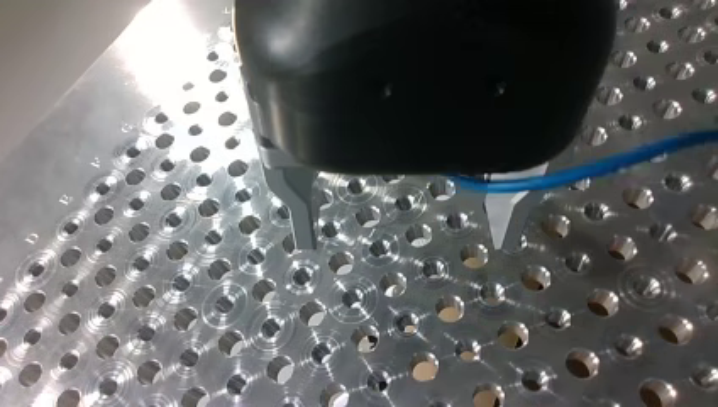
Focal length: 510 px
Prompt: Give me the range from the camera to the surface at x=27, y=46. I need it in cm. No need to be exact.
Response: approximately 28 cm

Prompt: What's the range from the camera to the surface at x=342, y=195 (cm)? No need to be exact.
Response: approximately 19 cm

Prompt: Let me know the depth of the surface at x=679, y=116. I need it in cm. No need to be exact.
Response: approximately 18 cm

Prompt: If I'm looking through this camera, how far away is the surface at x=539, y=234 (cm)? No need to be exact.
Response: approximately 17 cm

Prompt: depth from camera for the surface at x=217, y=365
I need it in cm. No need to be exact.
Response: approximately 17 cm

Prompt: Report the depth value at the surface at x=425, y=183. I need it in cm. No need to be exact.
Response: approximately 19 cm

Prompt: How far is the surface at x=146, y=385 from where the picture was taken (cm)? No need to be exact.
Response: approximately 17 cm

